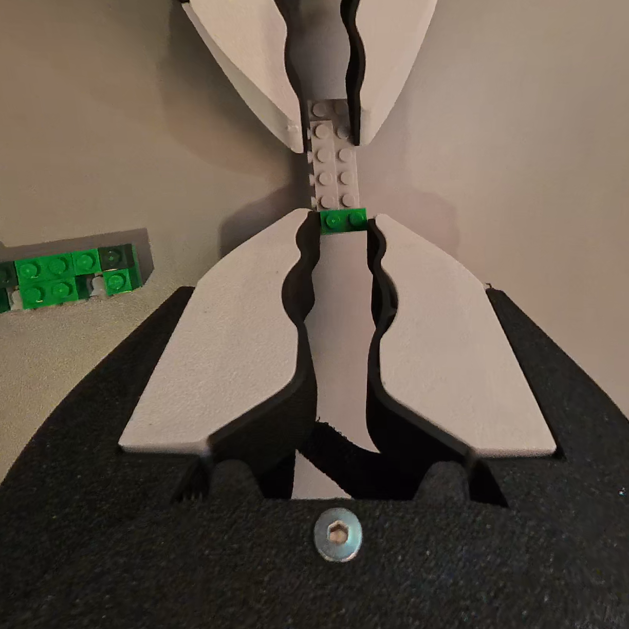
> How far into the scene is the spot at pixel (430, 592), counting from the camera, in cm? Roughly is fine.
Approximately 5 cm.
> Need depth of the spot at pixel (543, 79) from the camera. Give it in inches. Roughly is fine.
Maybe 7 in.
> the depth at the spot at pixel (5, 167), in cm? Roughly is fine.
Looks like 14 cm.
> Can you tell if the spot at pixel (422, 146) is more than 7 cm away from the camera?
Yes
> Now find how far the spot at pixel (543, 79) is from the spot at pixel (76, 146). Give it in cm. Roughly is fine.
roughly 20 cm
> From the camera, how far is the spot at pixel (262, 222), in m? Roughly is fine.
0.16 m or so.
